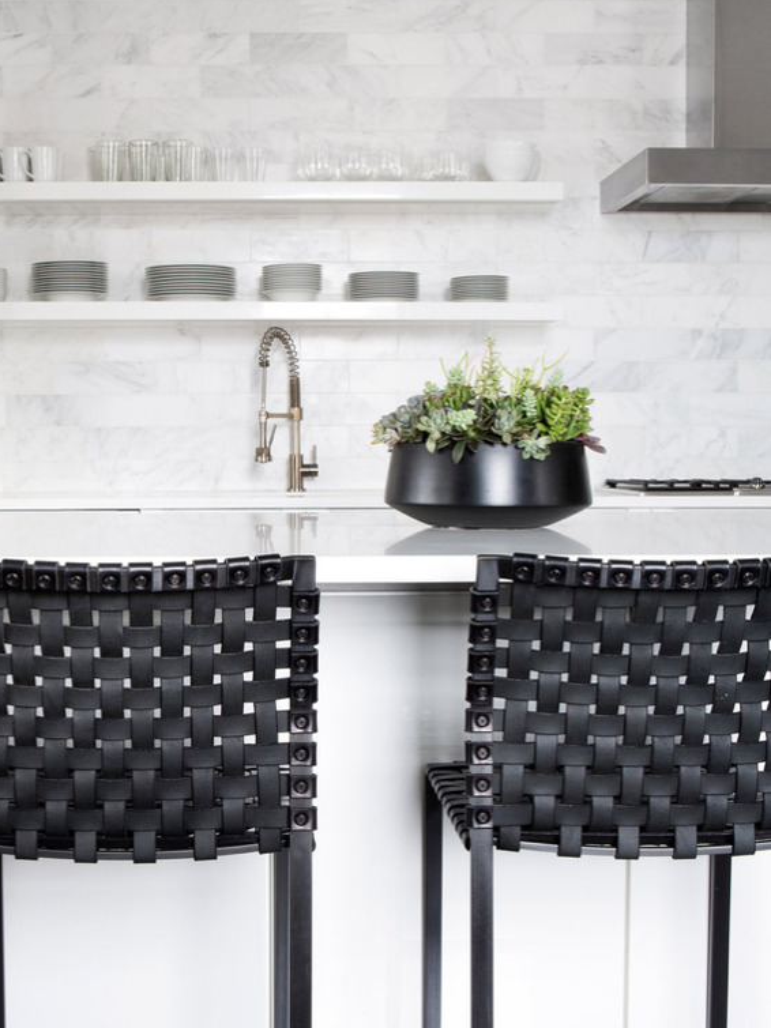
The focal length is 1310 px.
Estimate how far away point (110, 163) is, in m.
4.059
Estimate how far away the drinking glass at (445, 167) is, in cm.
410.9
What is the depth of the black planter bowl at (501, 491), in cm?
195.9
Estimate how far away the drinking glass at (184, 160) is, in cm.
405.1
